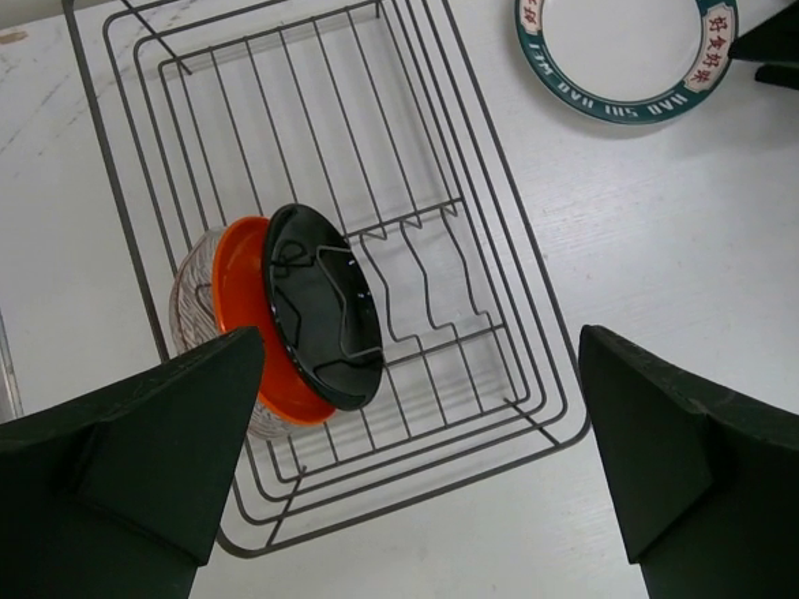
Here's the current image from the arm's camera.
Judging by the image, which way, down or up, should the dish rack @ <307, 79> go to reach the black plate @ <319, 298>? down
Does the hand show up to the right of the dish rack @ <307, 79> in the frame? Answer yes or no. yes
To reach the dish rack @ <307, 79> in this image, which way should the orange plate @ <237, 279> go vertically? up
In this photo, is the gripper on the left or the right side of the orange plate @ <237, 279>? right
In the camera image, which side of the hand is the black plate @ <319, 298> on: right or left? left
